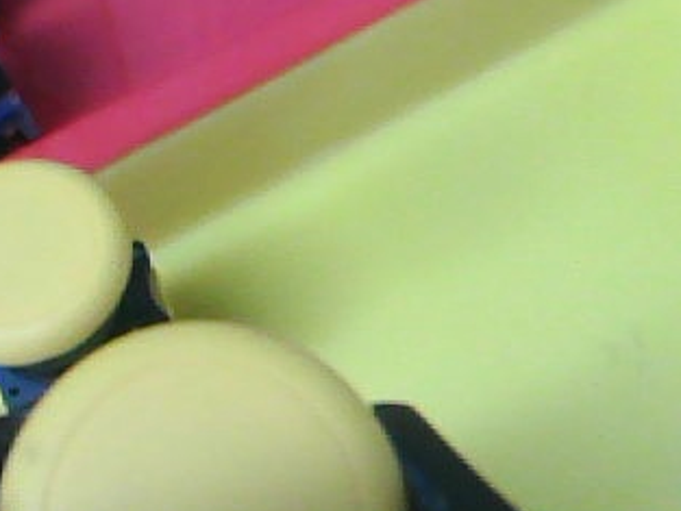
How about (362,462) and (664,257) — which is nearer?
(362,462)

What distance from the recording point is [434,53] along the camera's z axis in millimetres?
270

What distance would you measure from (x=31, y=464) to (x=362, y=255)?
175 millimetres

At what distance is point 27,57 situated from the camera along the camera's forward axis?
28.6 cm

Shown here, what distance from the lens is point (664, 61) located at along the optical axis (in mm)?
286

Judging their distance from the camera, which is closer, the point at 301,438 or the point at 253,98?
the point at 301,438

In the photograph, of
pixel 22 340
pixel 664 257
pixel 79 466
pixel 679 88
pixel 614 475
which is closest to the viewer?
pixel 79 466

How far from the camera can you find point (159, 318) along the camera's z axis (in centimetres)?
21.5

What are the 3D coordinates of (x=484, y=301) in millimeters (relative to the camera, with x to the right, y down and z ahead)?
(33, 10, 258)

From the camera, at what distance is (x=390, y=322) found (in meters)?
0.26

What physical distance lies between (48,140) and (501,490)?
0.13 m

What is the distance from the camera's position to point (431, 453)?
103 mm

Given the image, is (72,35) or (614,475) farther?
(72,35)

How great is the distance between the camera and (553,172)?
0.27m

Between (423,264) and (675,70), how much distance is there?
8.4cm

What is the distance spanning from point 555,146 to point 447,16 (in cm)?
4.3

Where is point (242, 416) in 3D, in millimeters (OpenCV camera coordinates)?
(-9, 15, 97)

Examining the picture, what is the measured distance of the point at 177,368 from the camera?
0.326 feet

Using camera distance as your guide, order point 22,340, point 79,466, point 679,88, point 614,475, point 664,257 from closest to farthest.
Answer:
point 79,466 → point 22,340 → point 614,475 → point 664,257 → point 679,88

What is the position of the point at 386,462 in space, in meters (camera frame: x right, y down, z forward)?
(0.004, 0.018, 0.099)

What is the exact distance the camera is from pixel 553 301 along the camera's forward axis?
10.15 inches
